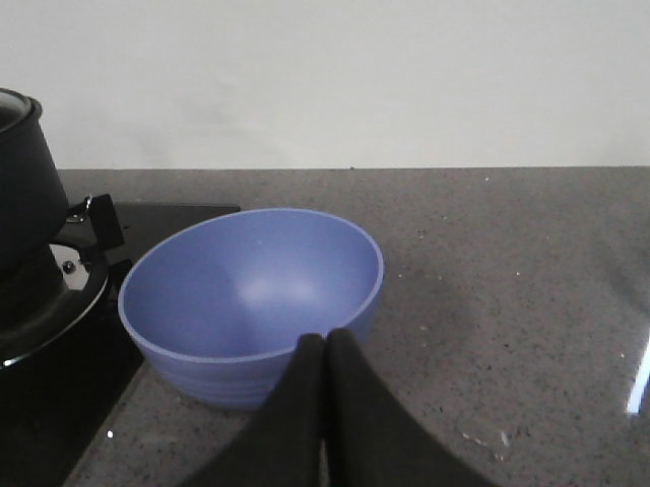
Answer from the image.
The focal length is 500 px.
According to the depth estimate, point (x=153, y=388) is 31.4 cm from the camera.
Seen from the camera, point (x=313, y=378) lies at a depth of 8.9 cm.
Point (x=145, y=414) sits 29.7 cm from the camera.
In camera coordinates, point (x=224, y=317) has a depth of 34.0 cm.
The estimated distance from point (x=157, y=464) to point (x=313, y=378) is 22.1 cm.
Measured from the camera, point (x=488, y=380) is 30.0 cm away.
